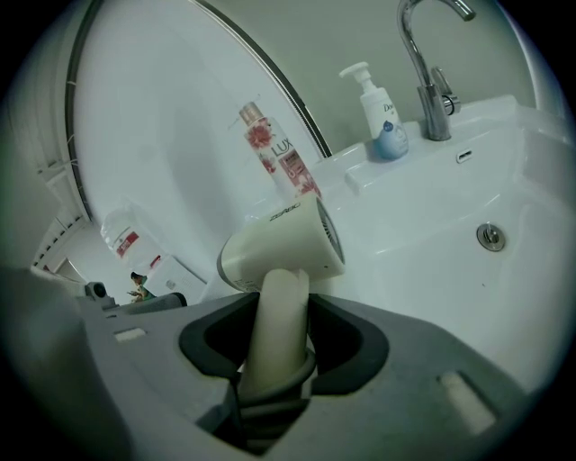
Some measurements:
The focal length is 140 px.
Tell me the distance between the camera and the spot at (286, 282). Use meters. 0.086
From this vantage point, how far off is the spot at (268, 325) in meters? 0.074
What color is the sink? The sink is white.
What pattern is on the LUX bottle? The LUX bottle has a red and pink floral pattern.
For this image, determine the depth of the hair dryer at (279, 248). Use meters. 0.091
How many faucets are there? There is one faucet.
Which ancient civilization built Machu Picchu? Machu Picchu was built by the Inca civilization.
